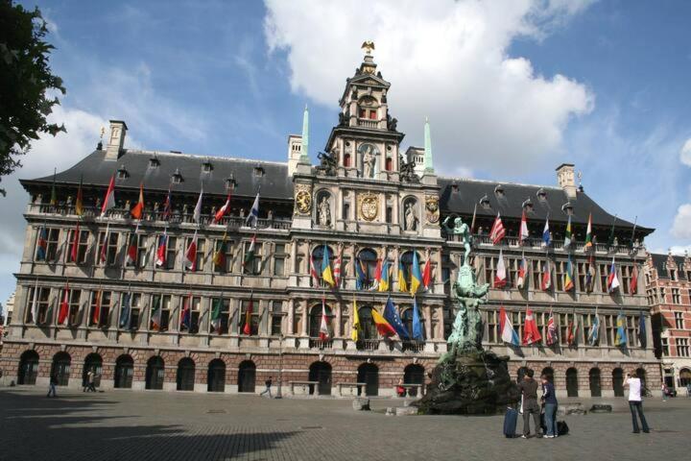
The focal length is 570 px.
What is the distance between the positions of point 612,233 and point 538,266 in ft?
21.1

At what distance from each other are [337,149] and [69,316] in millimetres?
23964

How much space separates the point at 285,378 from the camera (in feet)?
136

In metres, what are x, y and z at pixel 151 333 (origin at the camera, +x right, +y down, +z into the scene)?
(-14.22, 7.55, 41.81)

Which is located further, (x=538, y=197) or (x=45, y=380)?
(x=538, y=197)

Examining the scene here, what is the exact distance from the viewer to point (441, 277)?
4656cm

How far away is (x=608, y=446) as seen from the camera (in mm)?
13766

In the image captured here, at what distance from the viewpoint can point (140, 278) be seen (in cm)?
4266

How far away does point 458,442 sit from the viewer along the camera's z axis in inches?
574

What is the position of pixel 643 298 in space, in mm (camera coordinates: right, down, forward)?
(25838, 5867, 49562)

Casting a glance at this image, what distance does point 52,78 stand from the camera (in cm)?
1012

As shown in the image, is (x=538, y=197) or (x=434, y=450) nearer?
(x=434, y=450)

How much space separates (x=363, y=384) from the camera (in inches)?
1515

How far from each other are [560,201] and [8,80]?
2024 inches

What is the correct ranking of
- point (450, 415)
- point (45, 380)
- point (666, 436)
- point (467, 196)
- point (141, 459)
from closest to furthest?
point (141, 459), point (666, 436), point (450, 415), point (45, 380), point (467, 196)

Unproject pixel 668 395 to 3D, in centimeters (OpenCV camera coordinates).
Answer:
(2865, 1460, 5072)

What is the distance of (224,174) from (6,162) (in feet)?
126

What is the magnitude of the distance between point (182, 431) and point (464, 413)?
11924 millimetres

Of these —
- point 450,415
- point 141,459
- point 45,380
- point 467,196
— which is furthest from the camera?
point 467,196

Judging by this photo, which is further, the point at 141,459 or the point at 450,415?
the point at 450,415

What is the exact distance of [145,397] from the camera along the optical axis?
111 feet

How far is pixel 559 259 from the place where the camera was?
161 feet

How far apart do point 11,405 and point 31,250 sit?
20.3 meters
